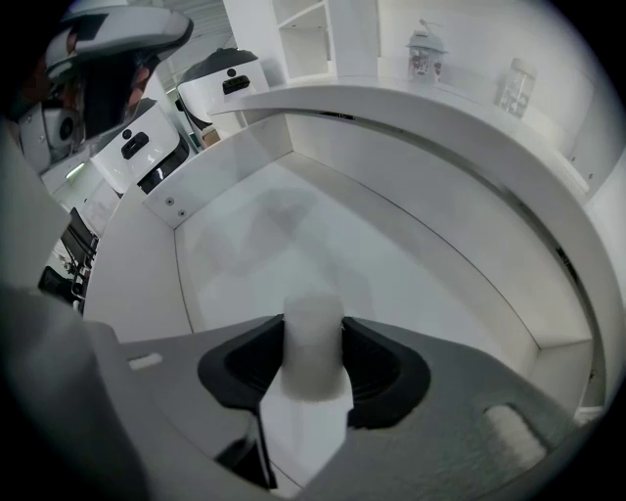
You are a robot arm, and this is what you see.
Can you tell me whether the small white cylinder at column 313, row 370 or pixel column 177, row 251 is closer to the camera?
the small white cylinder at column 313, row 370
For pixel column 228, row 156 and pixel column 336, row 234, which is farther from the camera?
pixel column 228, row 156
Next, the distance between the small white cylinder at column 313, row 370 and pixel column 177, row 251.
24.4 centimeters
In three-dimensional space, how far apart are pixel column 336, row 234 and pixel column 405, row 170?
10.3 centimeters
